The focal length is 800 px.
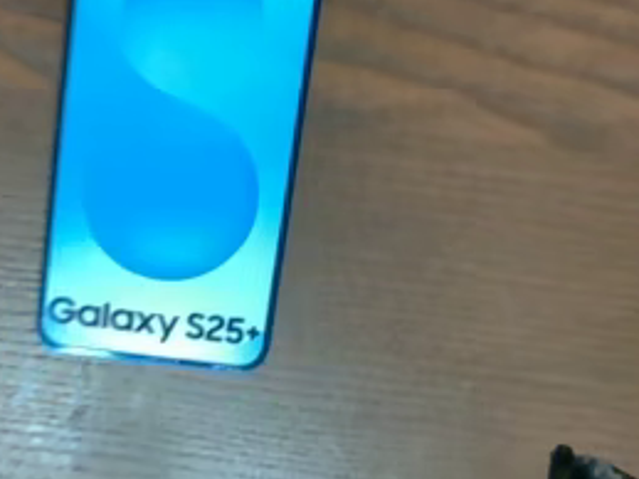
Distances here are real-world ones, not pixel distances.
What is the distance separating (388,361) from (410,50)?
0.103 metres

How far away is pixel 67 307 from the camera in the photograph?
0.808 ft

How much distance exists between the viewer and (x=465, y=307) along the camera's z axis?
0.283 metres

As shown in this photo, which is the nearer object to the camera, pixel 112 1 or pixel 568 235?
pixel 112 1

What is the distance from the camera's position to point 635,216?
0.288 meters

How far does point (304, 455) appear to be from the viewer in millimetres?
282

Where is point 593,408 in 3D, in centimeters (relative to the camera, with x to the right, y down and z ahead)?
(9.2, 5.8, 30.0)

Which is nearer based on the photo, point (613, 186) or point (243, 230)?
point (243, 230)

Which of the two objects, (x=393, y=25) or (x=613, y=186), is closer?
(x=393, y=25)

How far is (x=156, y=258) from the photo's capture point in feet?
0.815

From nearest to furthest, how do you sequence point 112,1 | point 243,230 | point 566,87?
1. point 112,1
2. point 243,230
3. point 566,87

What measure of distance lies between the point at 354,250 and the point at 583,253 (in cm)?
7.7

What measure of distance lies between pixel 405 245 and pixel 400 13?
0.075 metres

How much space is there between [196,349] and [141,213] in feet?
0.156

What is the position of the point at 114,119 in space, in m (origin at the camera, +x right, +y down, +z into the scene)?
(-0.063, -0.037, 0.238)

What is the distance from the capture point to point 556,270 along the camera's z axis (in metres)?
0.287

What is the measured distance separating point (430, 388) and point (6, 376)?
144 mm

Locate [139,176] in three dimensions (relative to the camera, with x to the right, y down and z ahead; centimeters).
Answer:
(-5.6, -2.0, 24.3)

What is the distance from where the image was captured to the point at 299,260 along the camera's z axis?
10.55 inches

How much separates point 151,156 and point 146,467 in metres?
0.108

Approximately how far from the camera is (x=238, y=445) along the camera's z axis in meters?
0.276

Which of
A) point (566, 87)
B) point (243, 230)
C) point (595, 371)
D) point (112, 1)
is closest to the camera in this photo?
point (112, 1)

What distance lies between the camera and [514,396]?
29.3 cm
